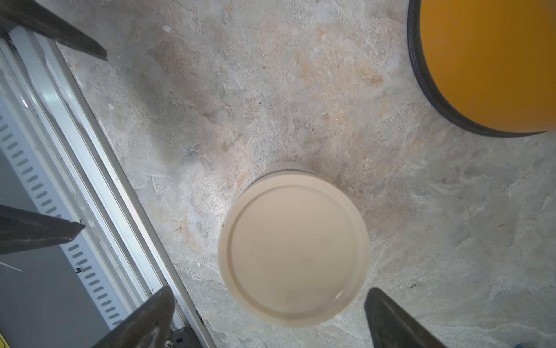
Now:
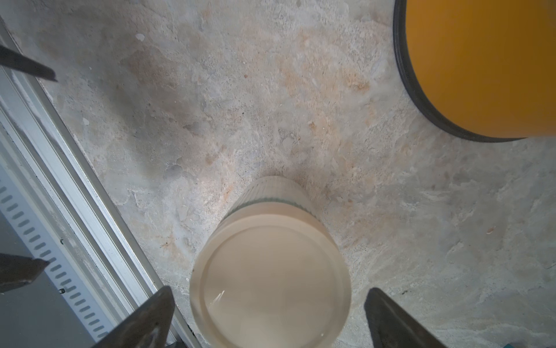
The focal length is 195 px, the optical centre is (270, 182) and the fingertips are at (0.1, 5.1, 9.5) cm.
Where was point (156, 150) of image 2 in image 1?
[175, 136]
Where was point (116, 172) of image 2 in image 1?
[136, 156]
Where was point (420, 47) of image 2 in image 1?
[433, 43]
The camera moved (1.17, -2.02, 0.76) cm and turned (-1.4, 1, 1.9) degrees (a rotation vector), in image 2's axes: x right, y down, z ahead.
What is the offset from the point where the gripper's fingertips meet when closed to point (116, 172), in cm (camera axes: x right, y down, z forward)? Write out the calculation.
Same point in image 1: (136, 156)
Lens distortion: small, but non-square pixels can throw off triangulation
Depth ≈ 24.2 cm
Right of the camera = (x - centre x) * depth / focal length = (116 - 270) * 24.2 / 195 = -19.1 cm
Down from the camera = (y - centre y) * depth / focal length = (172 - 182) * 24.2 / 195 = -1.2 cm
From the fingertips = (right, down, depth) - fingertips = (-19.1, -1.2, 24.2) - (0.1, 5.1, 9.5) = (-19.2, -6.3, 14.7) cm
Between the fingers? no
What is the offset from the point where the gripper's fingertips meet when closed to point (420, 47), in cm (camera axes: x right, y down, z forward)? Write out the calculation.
Same point in image 1: (433, 43)
Lens distortion: small, but non-square pixels can throw off triangulation
Depth ≈ 19.0 cm
Right of the camera ≈ 14.6 cm
Down from the camera ≈ -12.3 cm
From the fingertips = (right, down, depth) - fingertips = (14.6, -12.3, 19.0) - (0.1, 5.1, 9.5) = (14.5, -17.4, 9.5) cm
Between the fingers? no
